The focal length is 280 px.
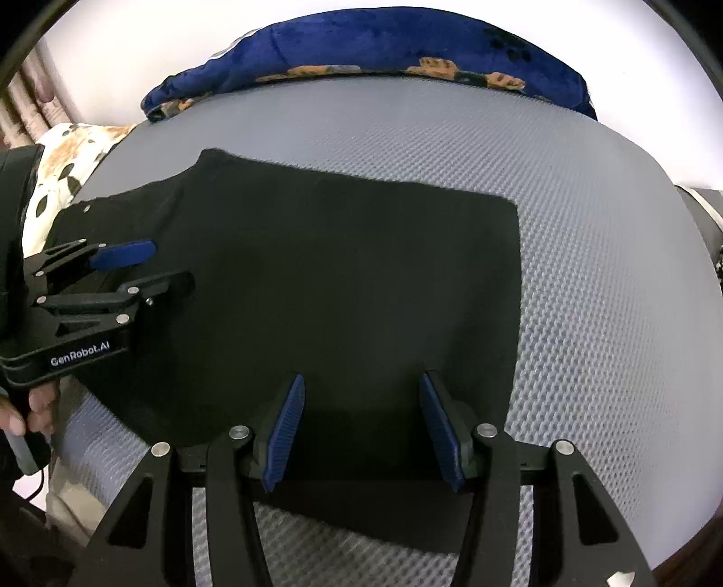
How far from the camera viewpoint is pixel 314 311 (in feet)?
0.464

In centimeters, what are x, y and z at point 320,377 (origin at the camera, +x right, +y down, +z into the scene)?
(-1.8, 3.4, 12.8)

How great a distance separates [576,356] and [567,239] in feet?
0.294

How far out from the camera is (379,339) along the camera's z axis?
5.21 inches

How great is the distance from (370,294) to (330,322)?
0.081ft

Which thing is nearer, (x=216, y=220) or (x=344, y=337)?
(x=344, y=337)

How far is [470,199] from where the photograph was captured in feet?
0.553

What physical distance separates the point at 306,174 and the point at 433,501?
0.743 ft

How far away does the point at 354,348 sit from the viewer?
5.17 inches

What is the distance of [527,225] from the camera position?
6.62 inches

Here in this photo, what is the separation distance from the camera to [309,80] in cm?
31.5

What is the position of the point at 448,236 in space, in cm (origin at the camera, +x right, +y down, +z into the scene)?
(5.2, -4.1, 15.4)

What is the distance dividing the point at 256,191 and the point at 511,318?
0.190m

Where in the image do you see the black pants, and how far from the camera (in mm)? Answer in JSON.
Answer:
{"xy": [316, 280], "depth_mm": 149}

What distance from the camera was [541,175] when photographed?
0.621 feet

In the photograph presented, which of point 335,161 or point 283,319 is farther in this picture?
point 335,161

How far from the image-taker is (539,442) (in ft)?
0.360

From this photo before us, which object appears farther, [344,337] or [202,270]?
[202,270]
